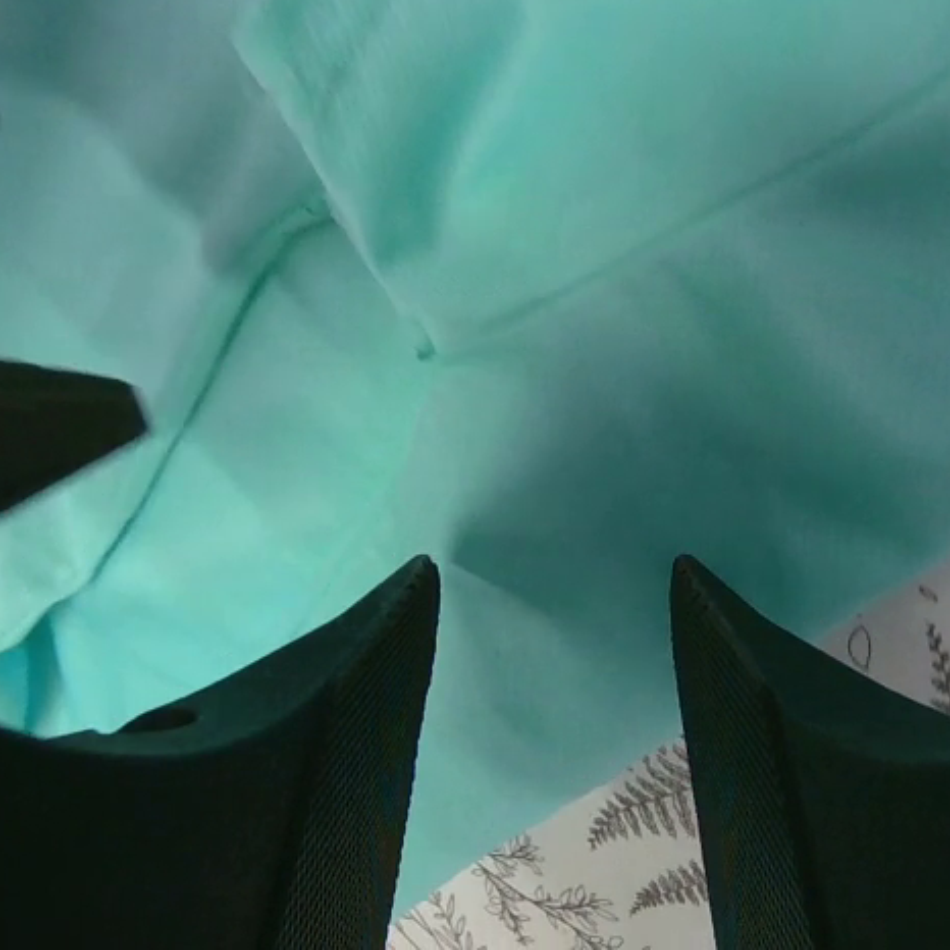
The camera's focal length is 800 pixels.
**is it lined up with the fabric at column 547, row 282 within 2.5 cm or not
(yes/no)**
no

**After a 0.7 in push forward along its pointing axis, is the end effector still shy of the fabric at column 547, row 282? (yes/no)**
yes

